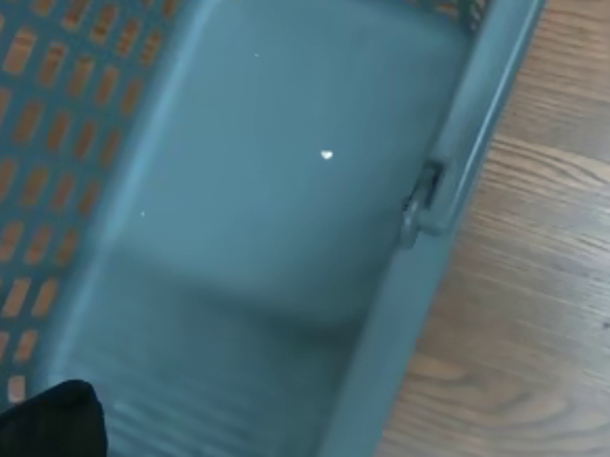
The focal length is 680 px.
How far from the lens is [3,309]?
470 millimetres

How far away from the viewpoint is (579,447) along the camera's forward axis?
1.400 feet

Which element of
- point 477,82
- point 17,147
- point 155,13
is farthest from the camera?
point 155,13

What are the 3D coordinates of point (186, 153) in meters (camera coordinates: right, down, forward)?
(-0.079, -0.054, 0.502)

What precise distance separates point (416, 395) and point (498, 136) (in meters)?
0.186

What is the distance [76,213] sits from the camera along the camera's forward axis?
1.616 ft

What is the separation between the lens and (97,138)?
48.1cm

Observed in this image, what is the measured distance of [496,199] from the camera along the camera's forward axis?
0.453 m

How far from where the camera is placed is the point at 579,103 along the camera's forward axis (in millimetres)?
437

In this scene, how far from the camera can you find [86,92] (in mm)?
456

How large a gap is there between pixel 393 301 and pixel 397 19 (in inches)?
12.09

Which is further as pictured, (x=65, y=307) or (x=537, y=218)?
(x=65, y=307)

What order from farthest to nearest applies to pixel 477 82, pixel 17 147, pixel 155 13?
pixel 155 13 > pixel 17 147 > pixel 477 82

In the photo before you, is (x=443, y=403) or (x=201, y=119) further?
(x=201, y=119)

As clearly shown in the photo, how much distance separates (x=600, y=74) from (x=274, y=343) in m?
0.288

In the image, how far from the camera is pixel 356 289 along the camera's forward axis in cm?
45.8

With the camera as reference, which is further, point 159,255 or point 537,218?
point 159,255

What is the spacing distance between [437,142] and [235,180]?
30.8cm

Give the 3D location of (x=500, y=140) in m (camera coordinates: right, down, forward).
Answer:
(0.135, -0.060, 0.454)

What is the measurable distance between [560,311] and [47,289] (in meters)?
0.342

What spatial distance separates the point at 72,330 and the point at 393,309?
0.368 metres

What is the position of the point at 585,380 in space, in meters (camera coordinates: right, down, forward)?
(0.184, 0.102, 0.427)

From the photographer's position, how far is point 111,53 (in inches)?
18.02
